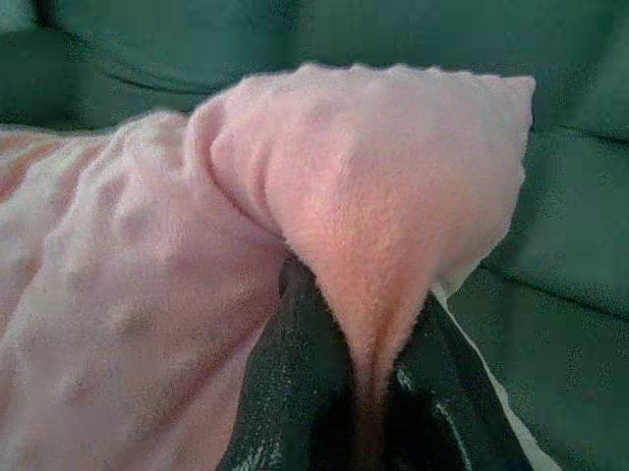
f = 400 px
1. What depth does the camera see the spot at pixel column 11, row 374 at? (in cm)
Depth: 9.8 cm.
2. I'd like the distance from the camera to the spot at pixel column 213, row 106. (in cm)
I'd estimate 11.2 cm.
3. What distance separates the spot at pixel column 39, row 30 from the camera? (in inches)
The spot at pixel column 39, row 30 sits about 35.9 in away.
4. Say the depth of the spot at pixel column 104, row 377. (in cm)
About 9.5 cm from the camera.
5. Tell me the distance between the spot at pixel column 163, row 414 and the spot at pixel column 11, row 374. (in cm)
4.1 cm
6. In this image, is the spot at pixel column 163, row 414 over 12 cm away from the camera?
No
